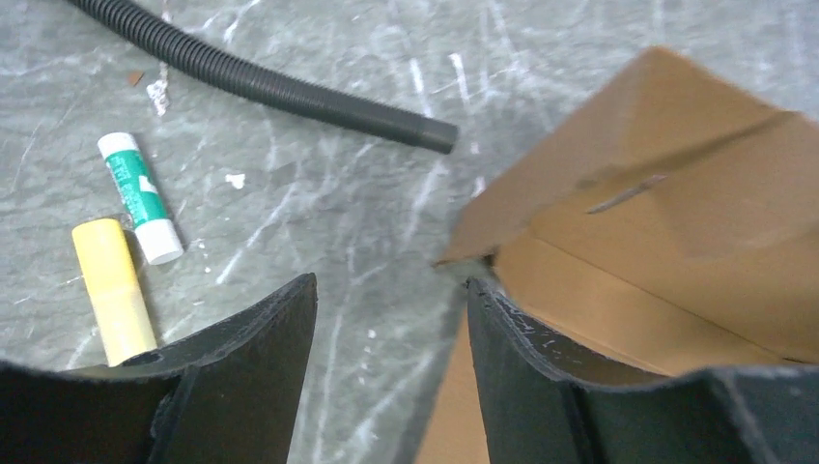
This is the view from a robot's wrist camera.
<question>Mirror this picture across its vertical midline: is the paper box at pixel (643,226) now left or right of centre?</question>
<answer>left</answer>
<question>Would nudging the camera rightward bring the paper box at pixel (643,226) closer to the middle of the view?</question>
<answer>yes</answer>
